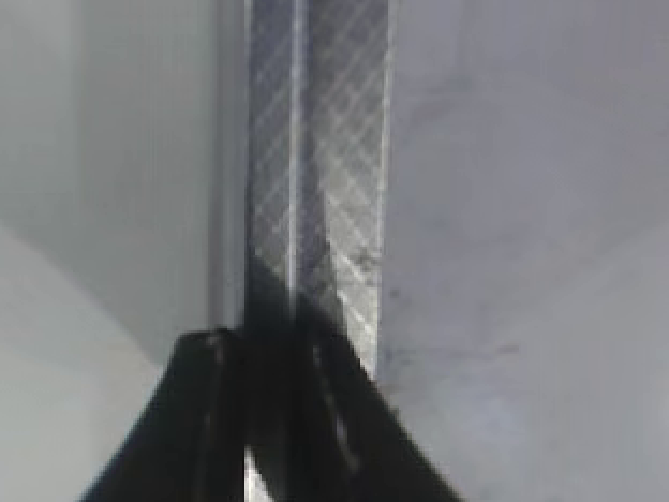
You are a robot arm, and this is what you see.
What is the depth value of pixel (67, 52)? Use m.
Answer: 0.112
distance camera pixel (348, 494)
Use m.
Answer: 0.087
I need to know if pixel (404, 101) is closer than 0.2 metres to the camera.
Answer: yes
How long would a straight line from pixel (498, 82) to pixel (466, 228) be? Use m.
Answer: 0.019
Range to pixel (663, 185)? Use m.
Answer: 0.137
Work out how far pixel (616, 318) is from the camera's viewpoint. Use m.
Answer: 0.144
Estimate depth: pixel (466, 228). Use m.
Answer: 0.132
